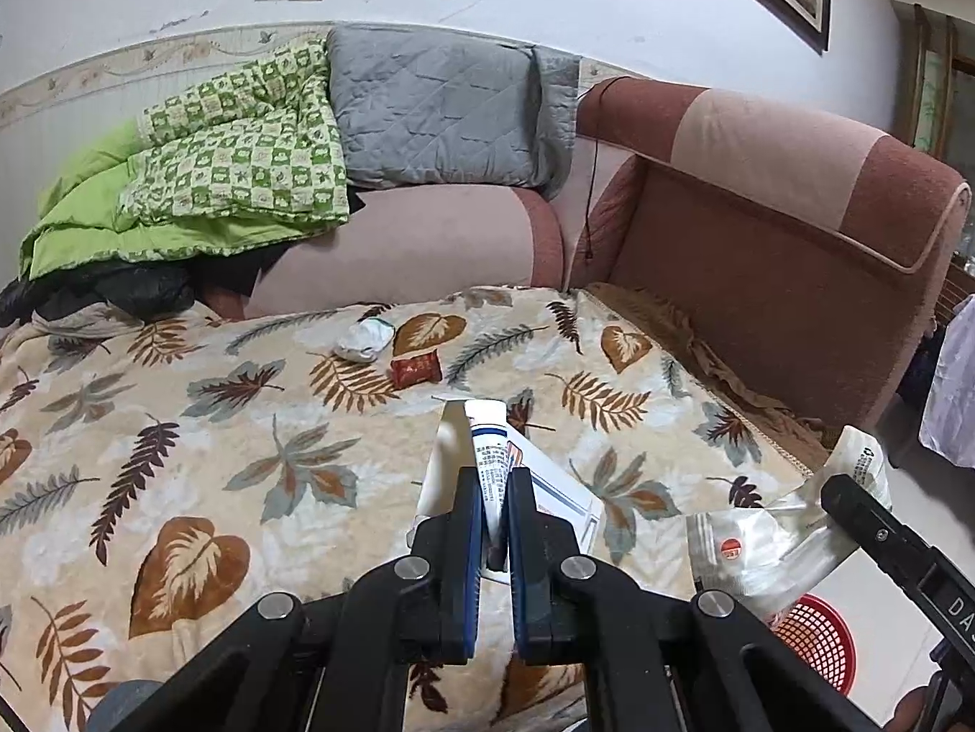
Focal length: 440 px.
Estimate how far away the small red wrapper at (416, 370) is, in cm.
67.8
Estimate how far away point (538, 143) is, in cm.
95.8
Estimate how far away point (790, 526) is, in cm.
15.5
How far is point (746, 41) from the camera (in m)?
1.163
